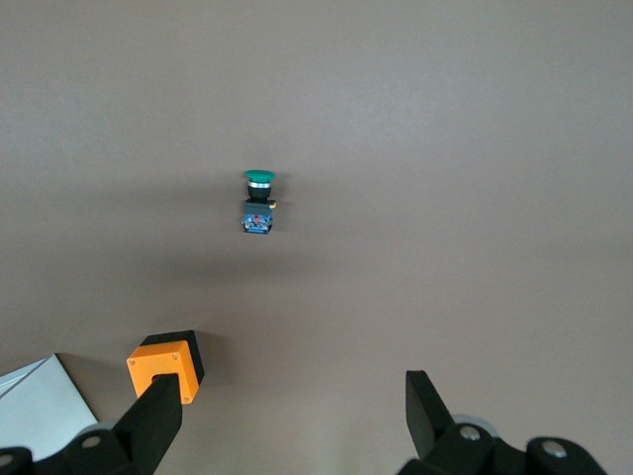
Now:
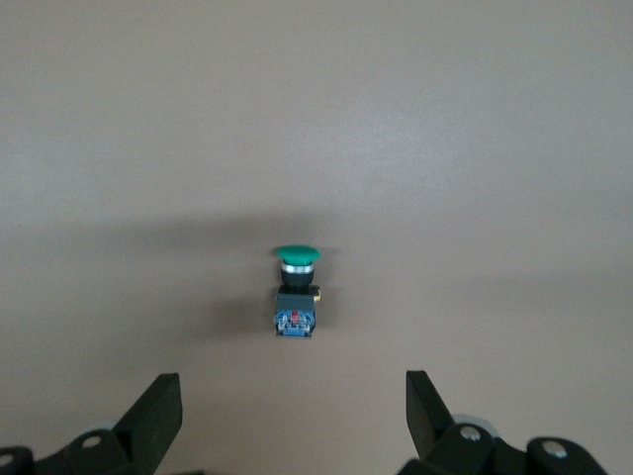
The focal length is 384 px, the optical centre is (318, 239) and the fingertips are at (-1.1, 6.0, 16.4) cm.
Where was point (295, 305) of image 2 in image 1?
[257, 211]
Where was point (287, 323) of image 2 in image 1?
[251, 223]
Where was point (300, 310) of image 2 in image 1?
[260, 214]
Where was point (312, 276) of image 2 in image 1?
[269, 191]
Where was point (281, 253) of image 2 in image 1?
[248, 174]
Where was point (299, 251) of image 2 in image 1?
[260, 173]
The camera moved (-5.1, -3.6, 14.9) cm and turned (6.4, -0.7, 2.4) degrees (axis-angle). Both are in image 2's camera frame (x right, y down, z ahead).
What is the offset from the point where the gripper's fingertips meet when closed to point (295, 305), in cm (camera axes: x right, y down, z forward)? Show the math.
Match in image 1: (257, 211)
Lens distortion: small
Corrected for the turn = (257, 211) rotated by (-6.4, 0.7, -2.4) degrees = (262, 256)
Disparity in y = 256 - 305 = -49 px
Pixels from centre = 256 - 239 = 17 px
Depth = (focal length × move down - pixels from centre × move ahead) / disparity = (384 × (-3.6) - 17 × 14.9) / (-49) = (-1382.4 - 253.3) / (-49) = -1635.7 / (-49) = 33.4 cm
Right of the camera = (x - centre x) × depth / focal length = (295 - 318) × 33.4 / 384 = -2.0 cm
Down from the camera = (y - centre y) × depth / focal length = (305 - 239) × 33.4 / 384 = 5.7 cm
Offset = (right, down, depth) - fingertips = (-2.0, 5.7, 33.4) - (-1.1, 6.0, 16.4) = (-0.9, -0.3, 17.0) cm
Is that point where the fingertips would close? no
